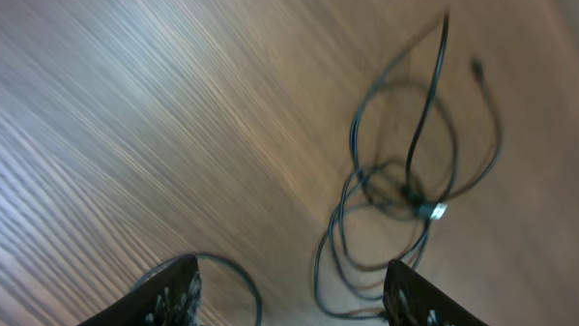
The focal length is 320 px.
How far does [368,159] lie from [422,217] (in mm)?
93

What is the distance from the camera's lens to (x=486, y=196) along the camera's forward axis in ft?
1.171

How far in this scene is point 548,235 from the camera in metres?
0.387

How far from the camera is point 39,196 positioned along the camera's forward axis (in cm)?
24.4

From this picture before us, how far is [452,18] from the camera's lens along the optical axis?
32.7 centimetres

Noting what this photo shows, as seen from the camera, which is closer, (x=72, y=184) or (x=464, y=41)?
(x=72, y=184)

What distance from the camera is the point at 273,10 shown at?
0.913ft

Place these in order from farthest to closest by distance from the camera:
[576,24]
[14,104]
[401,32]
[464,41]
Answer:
[576,24], [464,41], [401,32], [14,104]

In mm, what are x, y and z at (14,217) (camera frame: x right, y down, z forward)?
(-209, 41, 241)

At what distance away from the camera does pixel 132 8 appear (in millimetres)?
250

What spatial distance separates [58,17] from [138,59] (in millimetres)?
61

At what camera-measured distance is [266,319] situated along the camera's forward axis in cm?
29.8

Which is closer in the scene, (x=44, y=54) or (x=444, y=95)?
(x=44, y=54)

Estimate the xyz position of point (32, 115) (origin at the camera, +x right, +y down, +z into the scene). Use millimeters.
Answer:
(-194, -36, 238)

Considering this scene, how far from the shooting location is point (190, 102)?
0.874 ft

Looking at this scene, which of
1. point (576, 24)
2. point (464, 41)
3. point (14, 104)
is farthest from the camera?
point (576, 24)

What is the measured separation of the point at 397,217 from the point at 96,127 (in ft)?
0.955

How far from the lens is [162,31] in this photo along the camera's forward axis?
0.842 feet

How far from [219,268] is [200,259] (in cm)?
1.9

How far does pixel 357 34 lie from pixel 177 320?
290 millimetres

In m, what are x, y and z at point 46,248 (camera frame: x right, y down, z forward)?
(-0.190, 0.067, 0.248)

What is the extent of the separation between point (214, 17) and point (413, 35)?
0.648ft

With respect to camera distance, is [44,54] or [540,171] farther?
[540,171]
